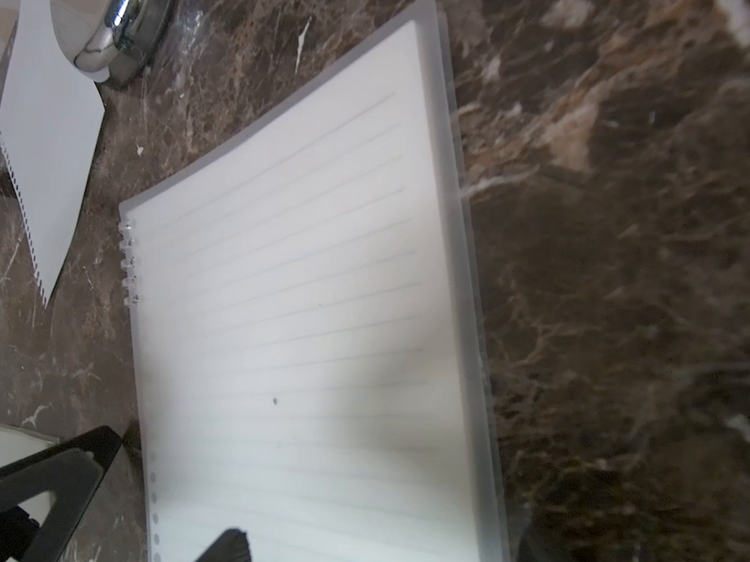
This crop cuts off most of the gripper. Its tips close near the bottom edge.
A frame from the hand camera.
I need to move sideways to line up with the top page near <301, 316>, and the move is 3.2 cm left.
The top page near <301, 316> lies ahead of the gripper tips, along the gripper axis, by 6.8 cm.
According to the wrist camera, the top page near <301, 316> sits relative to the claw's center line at 2.8 cm up.
